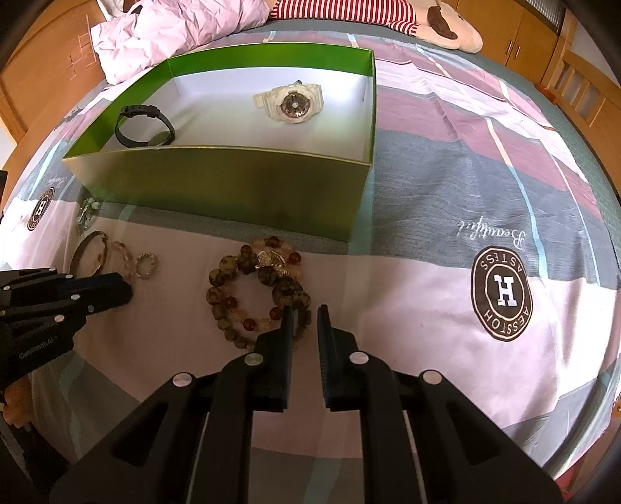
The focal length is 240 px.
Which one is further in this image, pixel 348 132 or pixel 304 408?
pixel 348 132

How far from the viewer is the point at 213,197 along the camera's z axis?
0.479 feet

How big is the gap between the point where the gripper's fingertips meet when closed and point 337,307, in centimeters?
2.4

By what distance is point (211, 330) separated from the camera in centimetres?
13.7

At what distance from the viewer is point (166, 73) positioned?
0.22m

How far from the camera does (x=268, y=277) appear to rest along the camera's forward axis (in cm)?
14.7

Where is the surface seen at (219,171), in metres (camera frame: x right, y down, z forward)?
(-0.048, -0.045, 0.120)

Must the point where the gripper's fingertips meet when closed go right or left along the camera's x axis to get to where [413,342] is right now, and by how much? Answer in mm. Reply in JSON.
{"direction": "right", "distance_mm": 67}

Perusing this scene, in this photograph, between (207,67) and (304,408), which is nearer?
(304,408)

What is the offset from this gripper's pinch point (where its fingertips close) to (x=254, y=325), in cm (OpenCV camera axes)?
(-3.2, 0.8, 0.8)

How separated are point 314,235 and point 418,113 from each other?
225 mm

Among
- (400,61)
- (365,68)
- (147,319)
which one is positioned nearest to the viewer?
(147,319)

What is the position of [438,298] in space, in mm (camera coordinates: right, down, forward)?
(91, 32, 145)

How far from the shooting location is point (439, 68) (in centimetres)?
34.9

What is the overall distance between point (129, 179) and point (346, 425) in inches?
8.91

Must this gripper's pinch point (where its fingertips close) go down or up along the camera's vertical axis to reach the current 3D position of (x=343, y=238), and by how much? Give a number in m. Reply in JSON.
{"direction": "up", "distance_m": 0.046}

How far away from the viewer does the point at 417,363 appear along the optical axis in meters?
0.13

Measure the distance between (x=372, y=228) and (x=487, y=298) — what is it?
0.354 feet

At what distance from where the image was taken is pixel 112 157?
0.384 feet

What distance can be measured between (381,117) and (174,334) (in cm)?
28.7

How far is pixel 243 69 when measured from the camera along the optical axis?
22.4 cm

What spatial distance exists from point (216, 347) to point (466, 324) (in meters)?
0.17

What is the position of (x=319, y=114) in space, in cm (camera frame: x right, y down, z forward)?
(1.4, -15.1, 22.9)

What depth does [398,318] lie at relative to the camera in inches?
5.52

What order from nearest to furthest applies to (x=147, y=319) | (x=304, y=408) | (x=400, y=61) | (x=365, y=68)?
(x=304, y=408) → (x=147, y=319) → (x=365, y=68) → (x=400, y=61)

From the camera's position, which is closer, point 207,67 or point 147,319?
point 147,319

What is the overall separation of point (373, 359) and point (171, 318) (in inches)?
5.18
